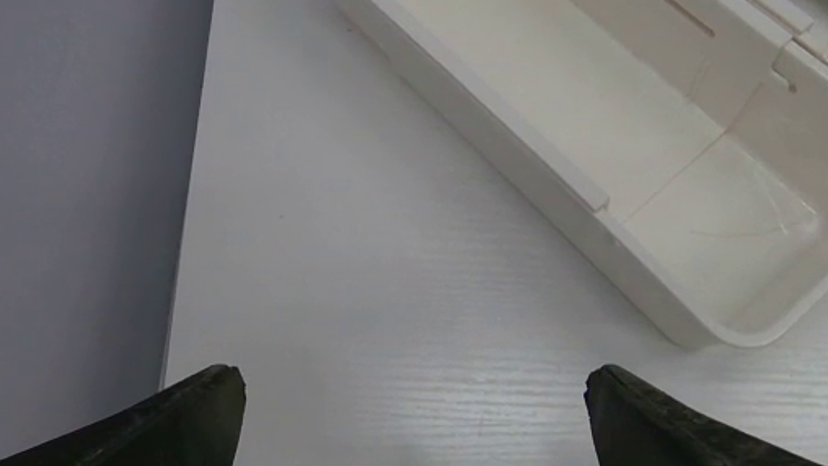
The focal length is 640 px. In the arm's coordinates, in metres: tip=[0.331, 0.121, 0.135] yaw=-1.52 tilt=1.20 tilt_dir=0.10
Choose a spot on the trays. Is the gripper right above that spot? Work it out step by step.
Trays: at (644, 118)
Spot straight below the gripper: (466, 431)
Offset right in the image ≈ 0.084 m
Offset up in the image ≈ 0.135 m
Image right, in the arm's axes = (cos(yaw), sin(yaw)) = (cos(-1.52), sin(-1.52)) = (0.051, -0.999)
Image up, in the arm's axes = (-sin(yaw), cos(yaw)) = (0.999, 0.051)
Move = offset right * image right + offset up * image up = 0.084 * (0.051, -0.999) + 0.135 * (0.999, 0.051) = (0.139, -0.077) m
New position = tip + move = (0.331, 0.121) + (0.139, -0.077) = (0.470, 0.044) m
Length of the move = sqrt(0.139^2 + (-0.077)^2) = 0.159 m
Lined up (within 0.02 m)? 0.159 >= 0.02, so no
